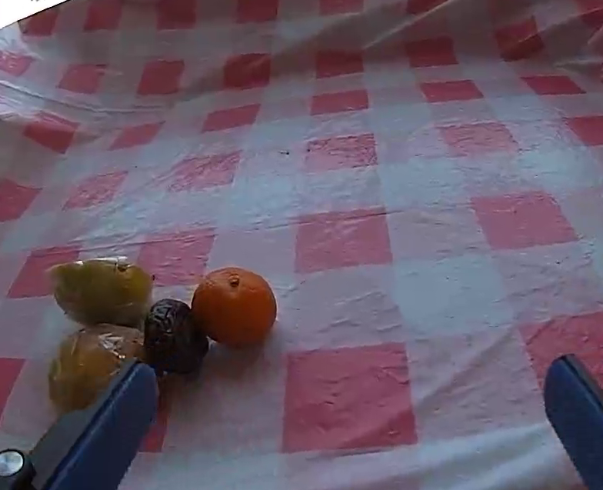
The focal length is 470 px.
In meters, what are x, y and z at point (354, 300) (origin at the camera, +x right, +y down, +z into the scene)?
(0.028, 0.029, 0.248)

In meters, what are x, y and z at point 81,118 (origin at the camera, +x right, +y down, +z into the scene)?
(-0.271, -0.151, 0.520)

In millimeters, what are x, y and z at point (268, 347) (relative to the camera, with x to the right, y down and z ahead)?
(-17, 51, 235)

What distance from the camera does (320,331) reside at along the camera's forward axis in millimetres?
236

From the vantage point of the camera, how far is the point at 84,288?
227 mm

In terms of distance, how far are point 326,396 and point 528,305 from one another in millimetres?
111

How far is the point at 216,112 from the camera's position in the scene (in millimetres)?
504

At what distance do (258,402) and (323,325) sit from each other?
0.174ft

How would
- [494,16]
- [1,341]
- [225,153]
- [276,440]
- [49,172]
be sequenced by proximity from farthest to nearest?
[494,16] > [49,172] > [225,153] > [1,341] > [276,440]

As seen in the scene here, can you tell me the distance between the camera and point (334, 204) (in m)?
0.320

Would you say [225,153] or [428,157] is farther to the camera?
[225,153]

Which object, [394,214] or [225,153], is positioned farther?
[225,153]

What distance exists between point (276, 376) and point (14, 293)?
22.9 cm

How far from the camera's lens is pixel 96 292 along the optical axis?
0.753 ft

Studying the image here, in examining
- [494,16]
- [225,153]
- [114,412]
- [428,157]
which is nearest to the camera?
[114,412]

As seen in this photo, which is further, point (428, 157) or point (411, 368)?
point (428, 157)

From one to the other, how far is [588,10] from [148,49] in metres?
0.551

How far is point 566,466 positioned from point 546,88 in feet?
1.299

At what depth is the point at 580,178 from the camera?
293 millimetres

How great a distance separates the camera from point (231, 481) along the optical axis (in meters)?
0.178

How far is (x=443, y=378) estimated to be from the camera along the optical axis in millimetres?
200

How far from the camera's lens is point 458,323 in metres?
0.221

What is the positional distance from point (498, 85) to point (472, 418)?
378 mm
